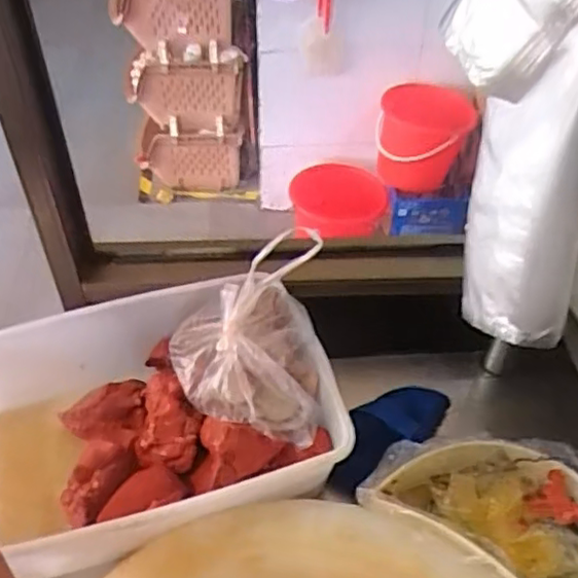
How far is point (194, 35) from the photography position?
2.161 meters

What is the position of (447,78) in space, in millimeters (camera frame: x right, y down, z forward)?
(523, -692, 2300)

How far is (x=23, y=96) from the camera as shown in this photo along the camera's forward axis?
0.619 meters

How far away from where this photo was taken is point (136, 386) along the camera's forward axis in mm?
795

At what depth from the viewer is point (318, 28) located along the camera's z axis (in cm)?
246.1

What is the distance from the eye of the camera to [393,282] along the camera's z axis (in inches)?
32.52

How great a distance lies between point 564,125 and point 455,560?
384 millimetres

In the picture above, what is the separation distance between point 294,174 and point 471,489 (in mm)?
1802

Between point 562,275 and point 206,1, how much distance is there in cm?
180.1

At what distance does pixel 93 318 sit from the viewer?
74.5 cm

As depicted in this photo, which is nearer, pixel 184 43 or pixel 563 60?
pixel 563 60

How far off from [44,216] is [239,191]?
5.661 feet

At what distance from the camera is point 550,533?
62.4 centimetres

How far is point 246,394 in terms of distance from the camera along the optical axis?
0.670 meters

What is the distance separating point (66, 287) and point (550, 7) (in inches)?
21.99

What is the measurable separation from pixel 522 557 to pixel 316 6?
2098 millimetres

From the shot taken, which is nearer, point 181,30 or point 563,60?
point 563,60

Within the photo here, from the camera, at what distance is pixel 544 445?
2.237 ft

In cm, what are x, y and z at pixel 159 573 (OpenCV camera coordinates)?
(-11.6, 25.5, 58.3)

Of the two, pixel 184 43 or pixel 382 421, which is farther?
pixel 184 43

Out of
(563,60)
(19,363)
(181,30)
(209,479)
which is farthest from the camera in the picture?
(181,30)

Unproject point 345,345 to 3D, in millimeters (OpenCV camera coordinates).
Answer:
(72, 73, 867)

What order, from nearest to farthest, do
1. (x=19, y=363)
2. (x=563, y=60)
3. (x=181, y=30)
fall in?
(x=563, y=60), (x=19, y=363), (x=181, y=30)
